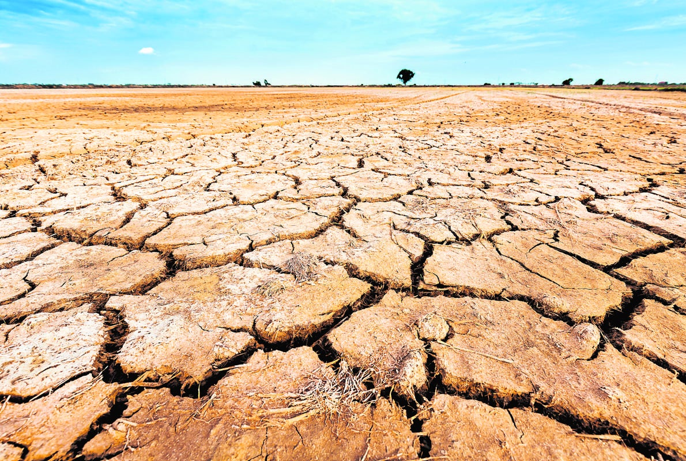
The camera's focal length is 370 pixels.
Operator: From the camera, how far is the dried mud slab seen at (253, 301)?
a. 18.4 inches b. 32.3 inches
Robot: b
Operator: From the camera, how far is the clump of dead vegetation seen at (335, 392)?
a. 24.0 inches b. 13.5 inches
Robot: a
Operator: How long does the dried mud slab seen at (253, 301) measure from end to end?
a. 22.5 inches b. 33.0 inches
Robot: a
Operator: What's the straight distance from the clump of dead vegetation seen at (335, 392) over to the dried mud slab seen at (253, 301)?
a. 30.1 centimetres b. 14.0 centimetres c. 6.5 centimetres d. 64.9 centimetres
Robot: a
